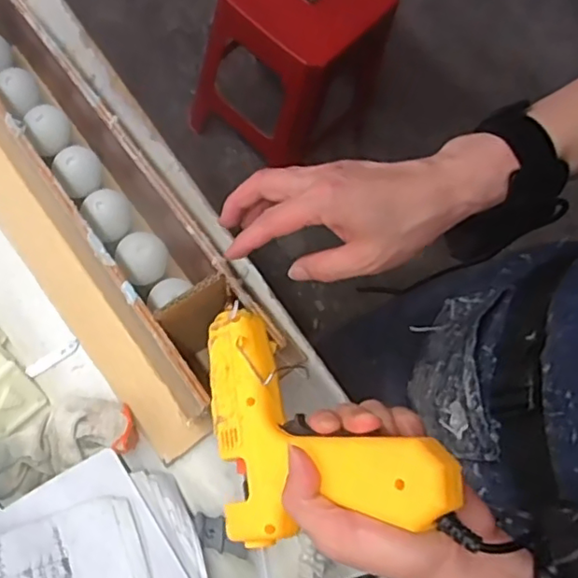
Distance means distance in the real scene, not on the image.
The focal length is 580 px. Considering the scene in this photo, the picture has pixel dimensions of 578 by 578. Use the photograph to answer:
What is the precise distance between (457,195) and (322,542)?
22.6 cm

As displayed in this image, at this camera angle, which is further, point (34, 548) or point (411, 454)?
point (34, 548)

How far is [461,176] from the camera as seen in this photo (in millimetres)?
395

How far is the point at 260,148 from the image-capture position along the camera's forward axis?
155.8 cm

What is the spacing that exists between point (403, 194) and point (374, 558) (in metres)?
0.22

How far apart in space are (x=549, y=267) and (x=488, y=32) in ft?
5.49

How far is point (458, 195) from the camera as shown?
1.295 ft

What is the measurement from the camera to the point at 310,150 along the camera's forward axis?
64.30 inches

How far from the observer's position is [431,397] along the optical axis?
1.705ft

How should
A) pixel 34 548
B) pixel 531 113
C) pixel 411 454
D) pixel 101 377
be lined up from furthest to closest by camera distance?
pixel 101 377 → pixel 34 548 → pixel 531 113 → pixel 411 454

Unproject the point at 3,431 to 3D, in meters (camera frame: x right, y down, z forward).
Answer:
(-0.278, 0.140, 0.522)

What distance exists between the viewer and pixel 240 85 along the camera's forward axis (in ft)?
5.53

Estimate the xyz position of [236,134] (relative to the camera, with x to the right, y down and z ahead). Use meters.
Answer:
(-0.147, -0.404, 1.548)

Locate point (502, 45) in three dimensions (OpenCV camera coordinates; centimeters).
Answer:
(61.8, -72.9, 193.1)

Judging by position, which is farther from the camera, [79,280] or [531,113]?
[79,280]

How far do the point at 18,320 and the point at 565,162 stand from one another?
0.50 meters

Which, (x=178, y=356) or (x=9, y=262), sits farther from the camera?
(x=9, y=262)

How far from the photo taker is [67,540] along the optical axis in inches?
18.42

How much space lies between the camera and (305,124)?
1578mm

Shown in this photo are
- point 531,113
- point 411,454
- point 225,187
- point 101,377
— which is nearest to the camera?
point 411,454

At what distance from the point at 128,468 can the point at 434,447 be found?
0.32 metres

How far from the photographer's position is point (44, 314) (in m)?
0.58
